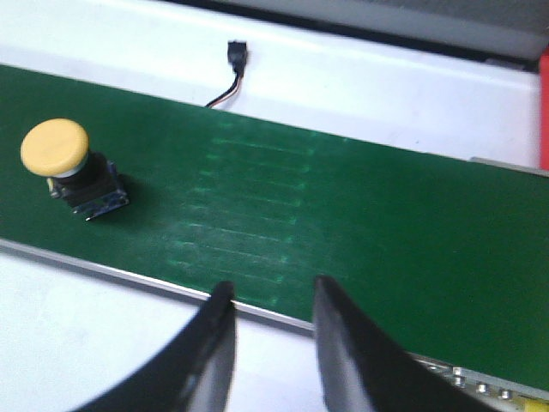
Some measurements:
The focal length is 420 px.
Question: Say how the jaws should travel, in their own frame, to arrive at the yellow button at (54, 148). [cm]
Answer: 12.6 cm left, then 1.2 cm up, then 13.5 cm forward.

